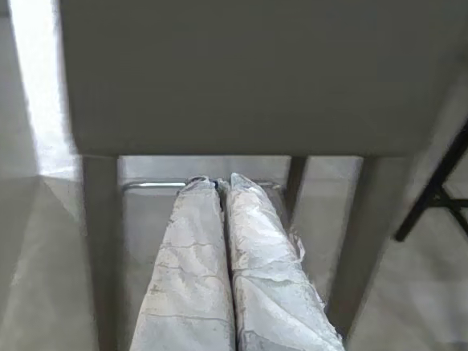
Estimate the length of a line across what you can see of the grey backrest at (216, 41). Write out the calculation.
Real span ≈ 35.6 cm
Opposite edges: (63, 41), (464, 41)
Span in pixels = 464 - 63 = 401 px
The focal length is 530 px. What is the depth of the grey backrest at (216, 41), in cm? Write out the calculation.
Depth = focal length × real span / span in pixels = 530 × 35.6 / 401 = 47.1 cm
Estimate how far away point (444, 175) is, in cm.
106.7
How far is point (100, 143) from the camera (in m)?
0.526
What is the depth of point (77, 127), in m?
0.512
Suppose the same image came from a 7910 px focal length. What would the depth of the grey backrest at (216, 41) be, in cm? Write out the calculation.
Depth = focal length × real span / span in pixels = 7910 × 35.6 / 401 = 702.2 cm
